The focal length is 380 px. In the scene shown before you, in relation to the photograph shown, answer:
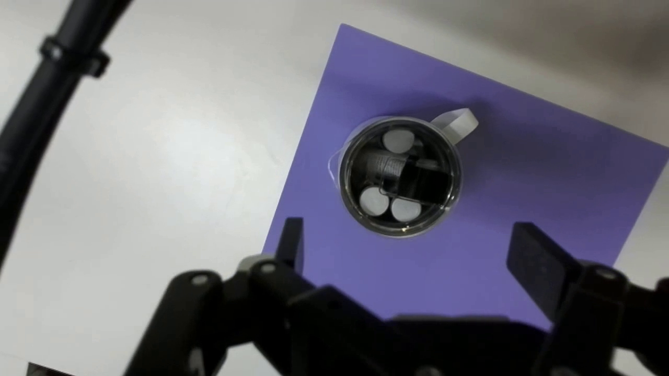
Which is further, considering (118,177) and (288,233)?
(118,177)

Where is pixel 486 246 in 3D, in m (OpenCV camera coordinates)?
(0.149, 0.056, 0.380)

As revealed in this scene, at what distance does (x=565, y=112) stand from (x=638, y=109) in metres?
0.066

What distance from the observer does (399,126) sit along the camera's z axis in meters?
0.266

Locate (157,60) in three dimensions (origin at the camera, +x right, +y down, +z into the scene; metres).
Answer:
(-0.165, -0.119, 0.354)

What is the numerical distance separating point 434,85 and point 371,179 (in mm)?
128

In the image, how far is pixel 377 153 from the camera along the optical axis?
0.276 meters

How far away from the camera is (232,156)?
14.58 inches

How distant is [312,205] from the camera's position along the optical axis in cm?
37.8

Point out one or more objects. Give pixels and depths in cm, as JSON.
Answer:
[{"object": "dark block", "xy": [426, 182], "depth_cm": 27.2}]

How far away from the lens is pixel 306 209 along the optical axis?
0.379 meters

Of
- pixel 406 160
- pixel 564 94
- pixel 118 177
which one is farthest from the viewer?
pixel 118 177

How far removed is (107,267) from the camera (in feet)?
1.301

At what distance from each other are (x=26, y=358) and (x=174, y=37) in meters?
0.383

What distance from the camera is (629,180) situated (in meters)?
0.363

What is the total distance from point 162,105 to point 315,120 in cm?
14.5

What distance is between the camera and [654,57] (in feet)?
1.122

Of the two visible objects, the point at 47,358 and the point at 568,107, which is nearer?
the point at 568,107
